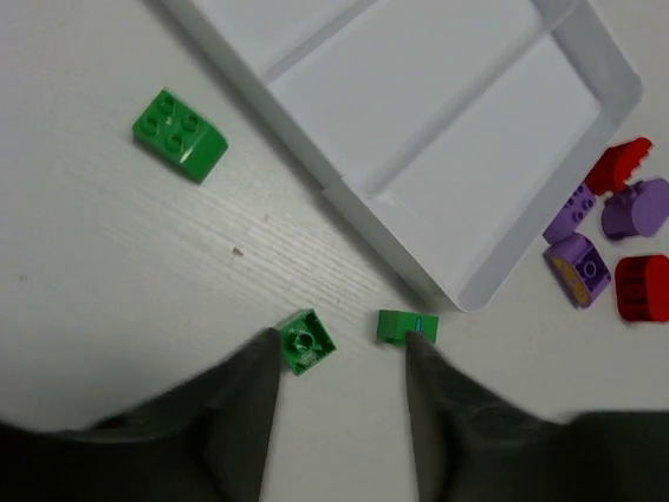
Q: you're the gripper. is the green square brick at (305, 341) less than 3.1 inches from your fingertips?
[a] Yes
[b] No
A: [b] No
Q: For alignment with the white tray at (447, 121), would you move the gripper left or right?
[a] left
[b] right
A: [b] right
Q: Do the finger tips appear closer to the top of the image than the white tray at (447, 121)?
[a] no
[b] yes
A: [a] no
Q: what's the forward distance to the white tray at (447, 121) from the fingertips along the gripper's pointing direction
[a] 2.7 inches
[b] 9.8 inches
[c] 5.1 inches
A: [b] 9.8 inches
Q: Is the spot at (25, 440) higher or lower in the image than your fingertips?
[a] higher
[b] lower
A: [b] lower
